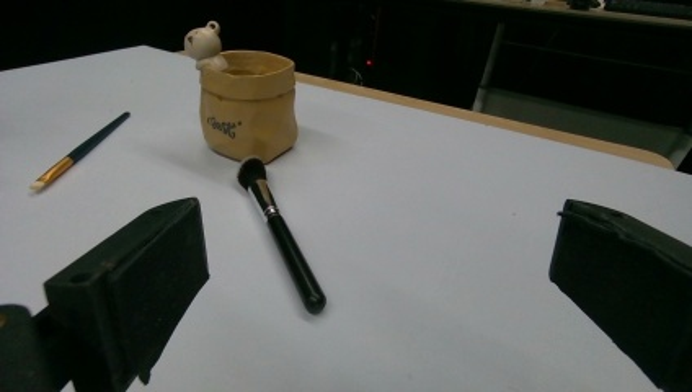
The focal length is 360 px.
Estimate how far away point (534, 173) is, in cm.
31.3
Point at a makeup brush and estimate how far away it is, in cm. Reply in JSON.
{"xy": [250, 172], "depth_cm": 26.7}
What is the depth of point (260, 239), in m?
0.227
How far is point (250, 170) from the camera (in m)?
0.268
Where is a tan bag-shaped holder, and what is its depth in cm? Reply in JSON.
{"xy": [248, 92], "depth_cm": 26.6}
